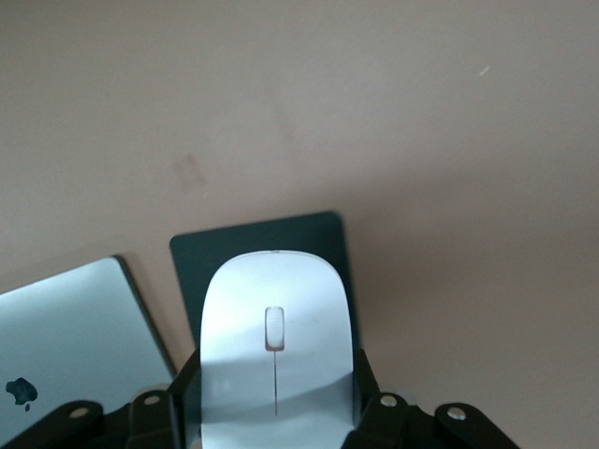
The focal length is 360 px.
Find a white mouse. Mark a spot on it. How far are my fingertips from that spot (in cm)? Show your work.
Where the fingertips would meet: at (279, 365), depth ≈ 16.4 cm
White mouse: at (277, 359), depth ≈ 13.1 cm
Forward = object depth − fingertip depth = 13.1 − 16.4 = -3.3 cm
Right of the fingertips ≈ 0.1 cm
Down from the fingertips ≈ -1.5 cm
Straight-line distance = √(forward² + right² + down²) = √((-3.3)² + 0.1² + (-1.5)²) = 3.6 cm
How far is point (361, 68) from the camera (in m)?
0.295
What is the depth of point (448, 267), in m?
0.326
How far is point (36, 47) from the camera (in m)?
0.307
